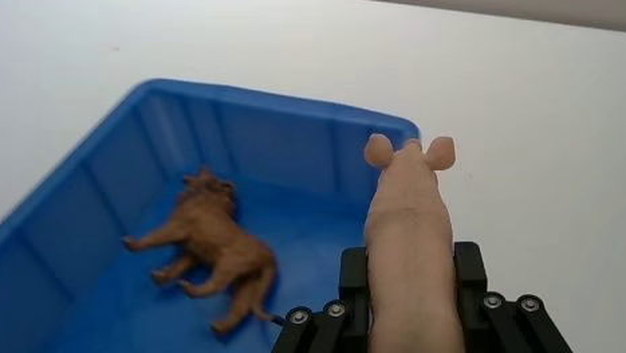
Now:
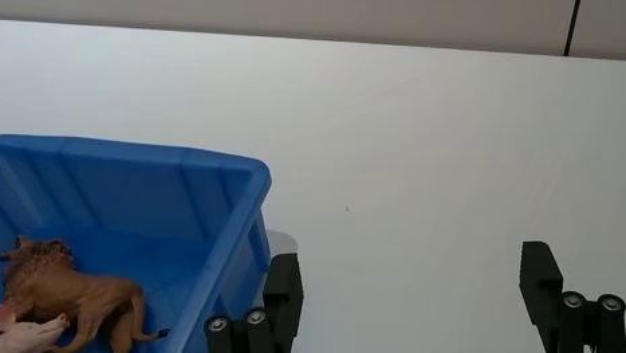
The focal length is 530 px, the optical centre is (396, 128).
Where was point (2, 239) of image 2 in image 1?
[152, 179]
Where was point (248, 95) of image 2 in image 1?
[362, 58]
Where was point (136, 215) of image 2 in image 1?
[275, 166]
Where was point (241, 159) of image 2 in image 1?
[391, 118]
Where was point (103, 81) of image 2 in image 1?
[221, 35]
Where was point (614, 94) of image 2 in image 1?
out of view
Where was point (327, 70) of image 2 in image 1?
[439, 37]
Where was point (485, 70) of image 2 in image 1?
[599, 47]
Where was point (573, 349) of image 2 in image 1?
on the gripper
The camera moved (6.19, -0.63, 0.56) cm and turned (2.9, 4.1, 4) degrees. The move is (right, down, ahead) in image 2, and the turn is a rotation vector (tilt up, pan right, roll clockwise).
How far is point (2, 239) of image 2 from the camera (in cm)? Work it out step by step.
Same point in image 1: (152, 179)
Lens distortion: small
With the camera's turn undone = (152, 179) rotated by (-2.9, -4.1, -4) degrees = (108, 228)
Disparity in x = 108 − 2 = 106 px
Pixels from centre = 108 − 396 = -288 px
Depth = (focal length × move right − pixels from centre × move ahead) / disparity = (530 × 6.19 − (-288) × 0.56) / 106 = (3280.7 − (-161.28)) / 106 = 3441.98 / 106 = 32.5 cm
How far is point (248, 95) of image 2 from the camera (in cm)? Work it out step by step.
Same point in image 1: (362, 58)
Lens distortion: small
With the camera's turn undone = (362, 58) rotated by (-2.9, -4.1, -4) degrees = (320, 89)
Disparity in x = 320 − 248 = 72 px
Pixels from centre = 320 − 396 = -76 px
Depth = (focal length × move right − pixels from centre × move ahead) / disparity = (530 × 6.19 − (-76) × 0.56) / 72 = (3280.7 − (-42.56)) / 72 = 3323.26 / 72 = 46.2 cm
